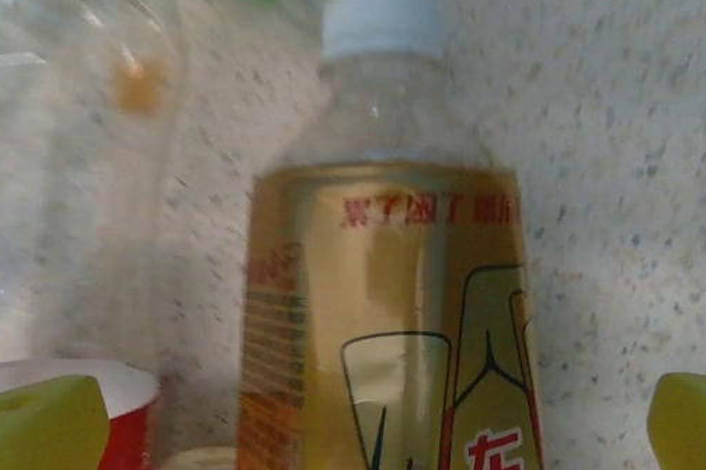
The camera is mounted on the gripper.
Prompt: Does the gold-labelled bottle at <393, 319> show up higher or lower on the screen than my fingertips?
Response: higher

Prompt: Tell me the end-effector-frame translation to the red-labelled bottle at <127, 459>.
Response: 2.5 in to the left, 2.1 in down, 1.2 in forward

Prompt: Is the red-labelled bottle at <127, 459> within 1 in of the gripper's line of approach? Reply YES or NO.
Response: NO

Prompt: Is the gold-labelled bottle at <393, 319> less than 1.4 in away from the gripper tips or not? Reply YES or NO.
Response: YES

